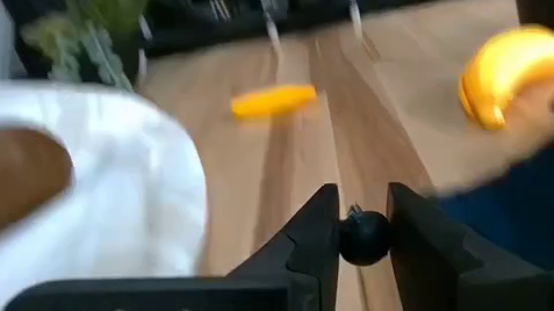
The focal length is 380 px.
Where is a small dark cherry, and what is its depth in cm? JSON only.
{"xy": [361, 238], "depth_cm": 9.3}
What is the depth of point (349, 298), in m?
0.14
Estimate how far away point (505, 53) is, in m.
0.23
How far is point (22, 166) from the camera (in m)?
0.16
